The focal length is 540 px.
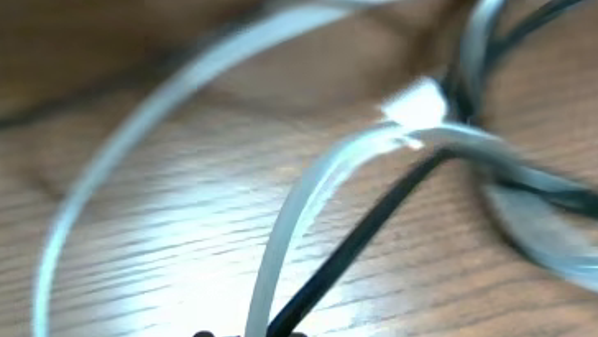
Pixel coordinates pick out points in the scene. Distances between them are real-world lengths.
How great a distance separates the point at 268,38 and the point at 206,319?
0.084 metres

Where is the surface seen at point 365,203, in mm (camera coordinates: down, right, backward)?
(10, 20, -164)

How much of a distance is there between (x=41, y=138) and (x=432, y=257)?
0.123 meters

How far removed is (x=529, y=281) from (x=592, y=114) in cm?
5.9

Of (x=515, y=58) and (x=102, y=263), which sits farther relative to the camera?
(x=515, y=58)

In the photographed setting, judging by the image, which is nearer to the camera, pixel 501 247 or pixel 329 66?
pixel 329 66

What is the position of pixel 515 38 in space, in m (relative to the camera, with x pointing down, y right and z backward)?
(-0.039, 0.064, -0.165)

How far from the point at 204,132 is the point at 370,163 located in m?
0.050

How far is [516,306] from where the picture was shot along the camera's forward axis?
0.622ft

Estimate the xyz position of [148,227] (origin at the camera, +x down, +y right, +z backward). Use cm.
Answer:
(1.7, -4.2, -14.7)

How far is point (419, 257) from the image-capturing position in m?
0.174

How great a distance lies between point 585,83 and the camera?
17.6 cm

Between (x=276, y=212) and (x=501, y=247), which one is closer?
(x=276, y=212)

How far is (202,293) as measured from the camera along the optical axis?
0.512 ft

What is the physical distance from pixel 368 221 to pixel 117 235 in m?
0.075

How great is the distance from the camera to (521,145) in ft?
0.574

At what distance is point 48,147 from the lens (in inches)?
5.30

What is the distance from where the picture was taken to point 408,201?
16.7 centimetres

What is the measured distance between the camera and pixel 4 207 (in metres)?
0.135

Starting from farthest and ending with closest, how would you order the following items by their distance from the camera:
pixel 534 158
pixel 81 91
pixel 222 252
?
pixel 534 158 > pixel 222 252 > pixel 81 91

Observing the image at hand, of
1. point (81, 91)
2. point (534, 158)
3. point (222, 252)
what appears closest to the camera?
point (81, 91)

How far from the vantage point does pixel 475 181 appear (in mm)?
173

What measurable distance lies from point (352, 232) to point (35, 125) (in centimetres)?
9.5
